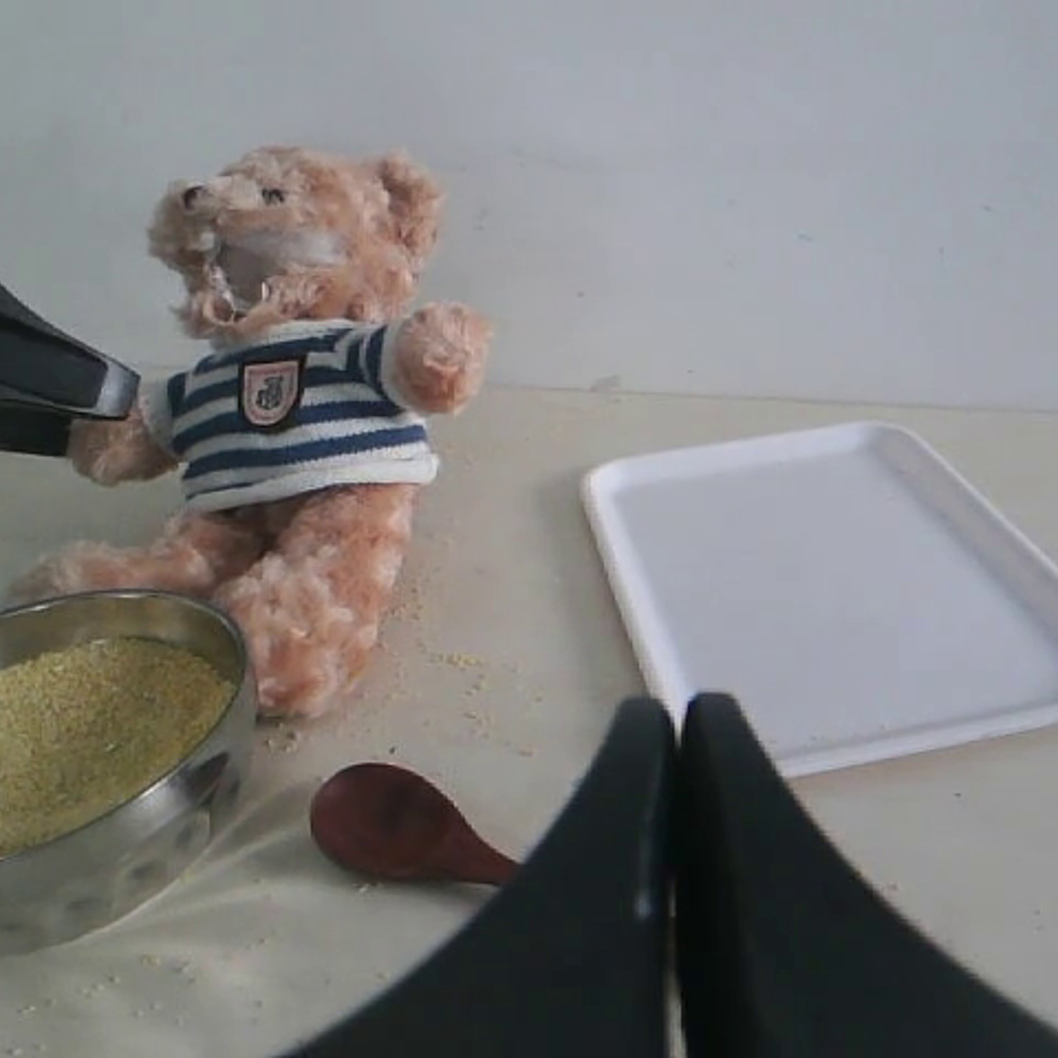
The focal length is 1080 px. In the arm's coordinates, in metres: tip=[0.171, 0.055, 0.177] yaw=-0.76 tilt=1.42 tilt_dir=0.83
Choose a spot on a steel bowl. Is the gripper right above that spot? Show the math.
Steel bowl: at (49, 893)
Going straight down, the gripper lands: below the picture
Offset right in the picture ≈ -0.187 m
Offset up in the picture ≈ 0.124 m
Picture right, in the arm's axes = (cos(yaw), sin(yaw)) = (cos(-0.76), sin(-0.76)) = (0.725, -0.689)
Picture up, in the arm's axes = (-sin(yaw), cos(yaw)) = (0.689, 0.725)
Move = offset right × picture right + offset up × picture up = -0.187 × (0.725, -0.689) + 0.124 × (0.689, 0.725) = (-0.050, 0.219) m
Target = tip + move = (0.171, 0.055) + (-0.050, 0.219) = (0.121, 0.274) m
Length of the move = √((-0.050)² + 0.219²) = 0.225 m
Lined up (within 0.02 m)? 0.225 ≥ 0.02, so no
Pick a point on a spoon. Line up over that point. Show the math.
Spoon: at (386, 825)
Going straight down, the gripper lands: below the picture
Offset right in the picture ≈ -0.112 m
Offset up in the picture ≈ 0.180 m
Picture right, in the arm's axes = (cos(yaw), sin(yaw)) = (cos(-0.76), sin(-0.76)) = (0.725, -0.689)
Picture up, in the arm's axes = (-sin(yaw), cos(yaw)) = (0.689, 0.725)
Move = offset right × picture right + offset up × picture up = -0.112 × (0.725, -0.689) + 0.180 × (0.689, 0.725) = (0.043, 0.208) m
Target = tip + move = (0.171, 0.055) + (0.043, 0.208) = (0.214, 0.263) m
Length of the move = √(0.043² + 0.208²) = 0.212 m
Lined up already (within 0.02 m)? 0.212 ≥ 0.02, so no
